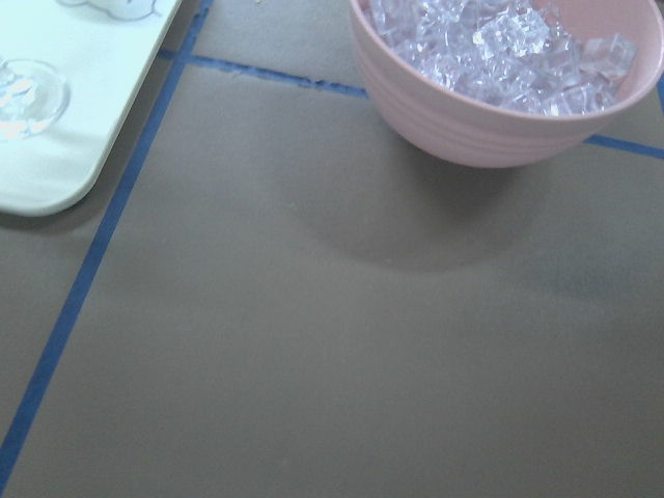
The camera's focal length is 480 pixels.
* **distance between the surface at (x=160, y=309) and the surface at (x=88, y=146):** 5.0 inches
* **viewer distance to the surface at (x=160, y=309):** 11.0 inches
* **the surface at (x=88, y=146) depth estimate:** 12.6 inches
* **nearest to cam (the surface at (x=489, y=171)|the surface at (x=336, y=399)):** The surface at (x=336, y=399)
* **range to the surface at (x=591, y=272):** 12.7 inches
